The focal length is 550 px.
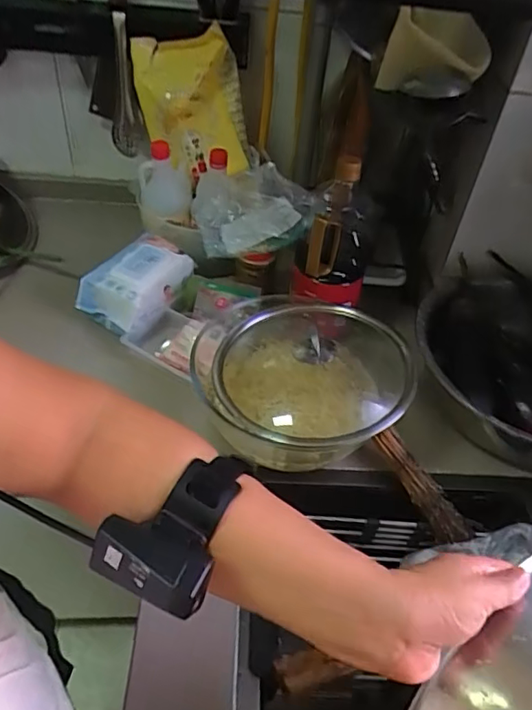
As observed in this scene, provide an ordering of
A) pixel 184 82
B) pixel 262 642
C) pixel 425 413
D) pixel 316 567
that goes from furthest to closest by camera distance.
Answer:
pixel 184 82 → pixel 425 413 → pixel 262 642 → pixel 316 567

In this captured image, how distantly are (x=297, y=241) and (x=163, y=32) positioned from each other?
38.2 centimetres

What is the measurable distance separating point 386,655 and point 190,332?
1.884 ft

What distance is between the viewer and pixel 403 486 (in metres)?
0.710

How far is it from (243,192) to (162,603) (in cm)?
67.1

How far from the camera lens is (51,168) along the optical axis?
1062 millimetres

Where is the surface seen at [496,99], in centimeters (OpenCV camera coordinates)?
(30.7, -34.0, 72.8)

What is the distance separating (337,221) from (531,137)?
325 mm

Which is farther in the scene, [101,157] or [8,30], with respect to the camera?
[101,157]

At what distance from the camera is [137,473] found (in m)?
0.343

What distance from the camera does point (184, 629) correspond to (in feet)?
1.803

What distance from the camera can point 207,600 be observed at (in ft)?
1.829

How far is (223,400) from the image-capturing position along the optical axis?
0.654 meters

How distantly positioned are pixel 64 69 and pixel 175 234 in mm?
366

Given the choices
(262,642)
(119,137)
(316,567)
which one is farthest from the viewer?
(119,137)

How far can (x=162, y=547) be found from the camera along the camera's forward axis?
12.36 inches

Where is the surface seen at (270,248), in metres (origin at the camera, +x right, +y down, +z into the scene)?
(0.007, -0.170, 0.874)

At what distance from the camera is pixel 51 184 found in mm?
1099

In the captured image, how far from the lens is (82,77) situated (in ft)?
3.172

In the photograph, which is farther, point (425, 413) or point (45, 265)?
point (45, 265)

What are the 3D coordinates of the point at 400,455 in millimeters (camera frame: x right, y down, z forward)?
(172, 129, 702)

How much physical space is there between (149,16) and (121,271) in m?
0.404

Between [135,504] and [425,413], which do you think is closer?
[135,504]
